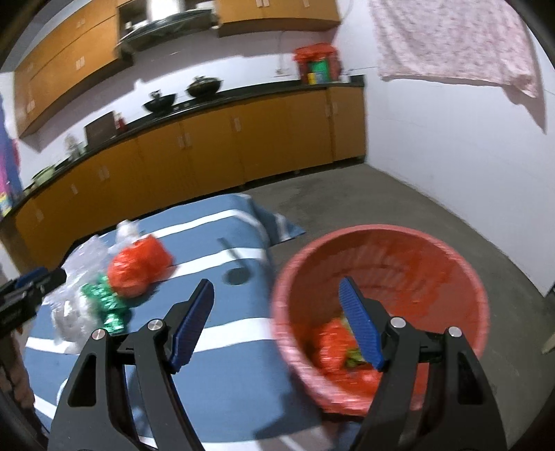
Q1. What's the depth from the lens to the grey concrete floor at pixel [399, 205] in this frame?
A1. roughly 122.9cm

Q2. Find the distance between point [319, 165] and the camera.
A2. roughly 178.8cm

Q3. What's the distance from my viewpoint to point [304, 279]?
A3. roughly 28.7cm

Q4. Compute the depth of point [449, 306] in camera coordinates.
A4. roughly 21.9cm

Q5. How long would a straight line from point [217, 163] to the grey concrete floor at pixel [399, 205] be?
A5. roughly 134.1cm

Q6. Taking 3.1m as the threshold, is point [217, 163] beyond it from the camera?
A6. no

